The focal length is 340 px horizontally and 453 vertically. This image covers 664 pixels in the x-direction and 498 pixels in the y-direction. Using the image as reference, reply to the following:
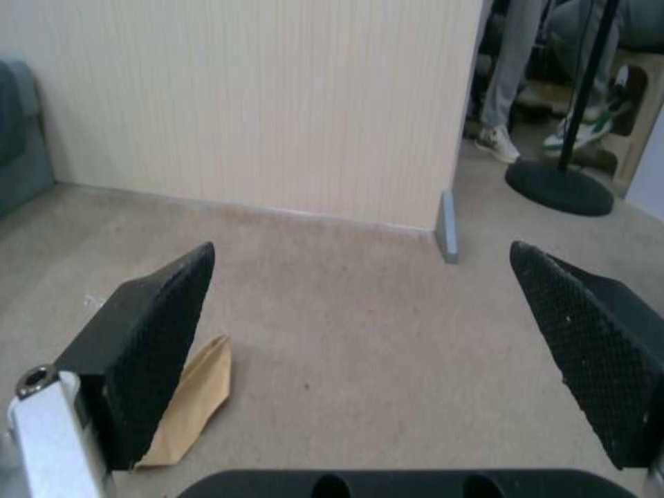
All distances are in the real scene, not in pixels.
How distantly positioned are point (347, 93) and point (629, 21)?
142.4 centimetres

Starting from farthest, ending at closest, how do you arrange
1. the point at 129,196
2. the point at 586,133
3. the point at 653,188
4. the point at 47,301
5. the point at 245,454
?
the point at 586,133, the point at 653,188, the point at 129,196, the point at 47,301, the point at 245,454

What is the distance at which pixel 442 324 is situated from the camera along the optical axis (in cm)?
73.3

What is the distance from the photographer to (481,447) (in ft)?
1.70

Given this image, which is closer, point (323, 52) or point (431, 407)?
point (431, 407)

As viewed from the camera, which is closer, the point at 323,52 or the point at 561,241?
the point at 323,52

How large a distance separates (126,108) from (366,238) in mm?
751

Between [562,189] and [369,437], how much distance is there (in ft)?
4.13

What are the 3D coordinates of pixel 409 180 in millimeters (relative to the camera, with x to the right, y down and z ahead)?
(230, -151, 991)

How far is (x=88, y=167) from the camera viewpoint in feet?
3.45

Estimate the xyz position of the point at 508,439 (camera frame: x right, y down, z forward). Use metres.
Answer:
(0.282, 0.229, 0.533)

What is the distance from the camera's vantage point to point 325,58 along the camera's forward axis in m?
0.88

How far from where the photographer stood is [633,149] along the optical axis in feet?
4.98

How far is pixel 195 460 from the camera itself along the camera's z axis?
46.7 centimetres

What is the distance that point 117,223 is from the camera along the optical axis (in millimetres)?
928

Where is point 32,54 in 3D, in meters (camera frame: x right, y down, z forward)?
(-0.826, -0.404, 0.926)

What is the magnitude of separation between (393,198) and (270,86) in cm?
42.9

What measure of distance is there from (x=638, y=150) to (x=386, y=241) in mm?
1354

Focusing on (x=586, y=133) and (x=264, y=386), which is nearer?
(x=264, y=386)

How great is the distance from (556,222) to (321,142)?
2.859ft

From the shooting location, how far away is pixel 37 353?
586mm

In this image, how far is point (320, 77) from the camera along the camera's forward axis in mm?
896

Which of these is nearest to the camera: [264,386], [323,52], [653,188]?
[264,386]
